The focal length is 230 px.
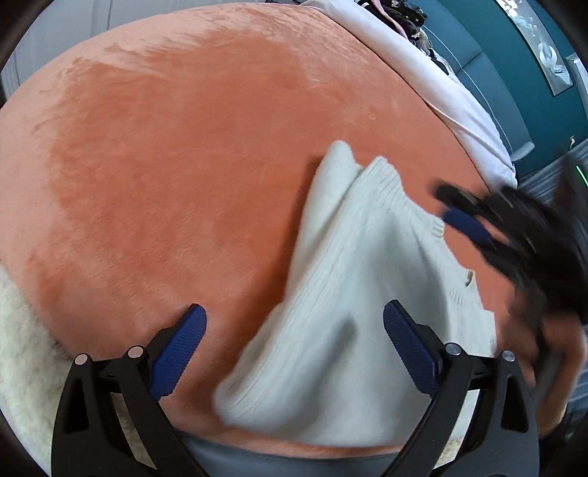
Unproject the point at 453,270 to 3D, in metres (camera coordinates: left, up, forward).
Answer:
(-0.238, -0.047, 0.274)

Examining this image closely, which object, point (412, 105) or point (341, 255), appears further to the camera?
point (412, 105)

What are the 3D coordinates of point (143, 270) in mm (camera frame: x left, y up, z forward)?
(82, -17, 105)

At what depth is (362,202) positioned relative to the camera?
0.168m

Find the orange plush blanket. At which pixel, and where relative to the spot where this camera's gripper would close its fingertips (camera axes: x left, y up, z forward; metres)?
(183, 165), offset (0.073, 0.084, 0.003)

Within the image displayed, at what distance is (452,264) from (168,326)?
1.170 ft

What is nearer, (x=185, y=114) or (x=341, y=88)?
(x=185, y=114)

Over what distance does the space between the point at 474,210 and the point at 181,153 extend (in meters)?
0.218

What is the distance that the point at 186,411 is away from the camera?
0.291 feet

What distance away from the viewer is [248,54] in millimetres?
211

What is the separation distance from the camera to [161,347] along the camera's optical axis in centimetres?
6.9

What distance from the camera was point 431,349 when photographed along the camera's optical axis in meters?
0.068

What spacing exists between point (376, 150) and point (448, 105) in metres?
0.817

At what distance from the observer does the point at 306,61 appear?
275 mm

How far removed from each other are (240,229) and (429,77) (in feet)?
3.223

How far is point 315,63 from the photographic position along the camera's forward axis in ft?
0.950

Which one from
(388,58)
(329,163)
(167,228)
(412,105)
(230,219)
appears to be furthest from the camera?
(388,58)

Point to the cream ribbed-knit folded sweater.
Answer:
(349,312)

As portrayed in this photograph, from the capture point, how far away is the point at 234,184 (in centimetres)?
14.9
